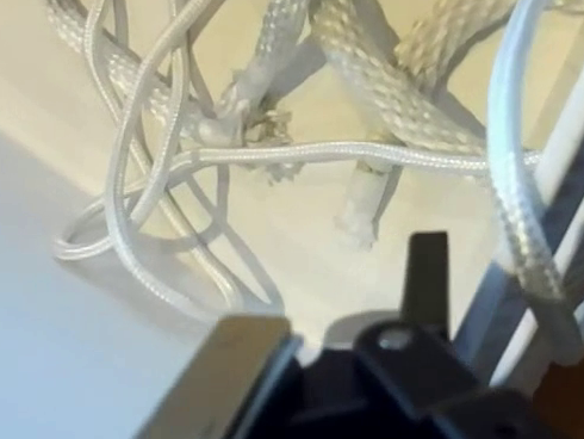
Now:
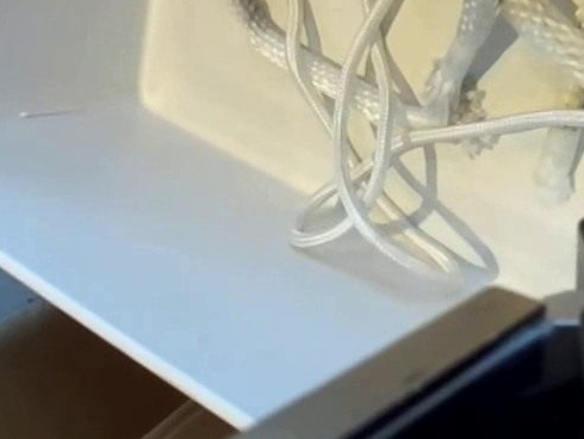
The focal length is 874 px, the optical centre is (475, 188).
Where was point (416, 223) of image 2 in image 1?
[205, 243]
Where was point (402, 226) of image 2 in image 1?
[190, 244]
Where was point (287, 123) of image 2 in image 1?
[85, 112]
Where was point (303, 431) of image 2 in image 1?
on the gripper
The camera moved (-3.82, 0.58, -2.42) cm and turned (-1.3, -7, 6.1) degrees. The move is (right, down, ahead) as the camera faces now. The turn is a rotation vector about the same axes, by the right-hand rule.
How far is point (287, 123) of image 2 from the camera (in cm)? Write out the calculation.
Match in image 1: (85, 112)
Lens distortion: small
With the camera's turn undone = (85, 112) rotated by (1.3, 7, -6.1) degrees = (200, 130)
Parallax in x = 200 - 287 = -87 px
Pixels from centre = 200 - 475 = -275 px
Depth = (focal length × move right - pixels from centre × move ahead) / parallax = (874 × (-3.82) - (-275) × (-2.42)) / (-87) = (-3338.68 - 665.5) / (-87) = -4004.18 / (-87) = 46.0 cm
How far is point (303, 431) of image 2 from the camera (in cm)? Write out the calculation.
Match in image 1: it moves with the camera, so can't triangulate
Depth by eye ≈ 10.2 cm
